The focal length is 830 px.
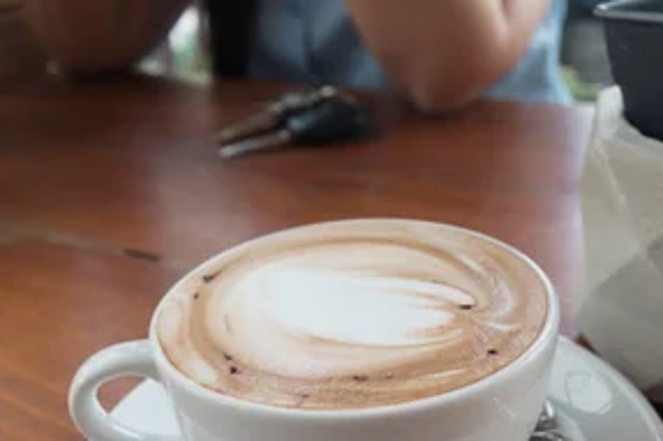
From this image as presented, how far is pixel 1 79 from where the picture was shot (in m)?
1.11

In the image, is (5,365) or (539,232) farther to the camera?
(539,232)

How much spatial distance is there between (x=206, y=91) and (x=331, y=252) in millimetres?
632

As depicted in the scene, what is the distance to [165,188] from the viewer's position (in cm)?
69

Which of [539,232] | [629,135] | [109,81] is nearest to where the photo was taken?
[629,135]

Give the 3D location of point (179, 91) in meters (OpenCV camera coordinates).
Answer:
(-0.17, -0.15, 0.97)

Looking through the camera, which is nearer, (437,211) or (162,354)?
(162,354)

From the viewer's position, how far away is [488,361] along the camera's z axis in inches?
10.6

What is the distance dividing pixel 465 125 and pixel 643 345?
1.43 feet

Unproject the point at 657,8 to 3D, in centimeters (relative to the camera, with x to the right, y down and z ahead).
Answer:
(16, -10, 40)

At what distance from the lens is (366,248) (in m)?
0.35

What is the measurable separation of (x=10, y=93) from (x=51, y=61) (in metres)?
0.11

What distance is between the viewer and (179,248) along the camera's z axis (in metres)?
0.58

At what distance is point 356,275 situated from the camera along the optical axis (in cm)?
34

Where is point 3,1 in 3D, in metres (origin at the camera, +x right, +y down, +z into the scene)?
(-0.46, -0.31, 1.21)

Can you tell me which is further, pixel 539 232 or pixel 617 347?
pixel 539 232

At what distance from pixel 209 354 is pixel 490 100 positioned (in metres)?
0.61

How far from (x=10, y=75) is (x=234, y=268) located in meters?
0.90

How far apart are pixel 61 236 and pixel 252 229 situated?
5.7 inches

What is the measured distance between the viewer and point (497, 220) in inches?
22.5

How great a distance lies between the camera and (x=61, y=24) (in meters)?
1.01

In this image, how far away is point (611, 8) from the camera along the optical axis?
36cm

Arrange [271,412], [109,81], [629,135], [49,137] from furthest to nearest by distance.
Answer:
[109,81] → [49,137] → [629,135] → [271,412]
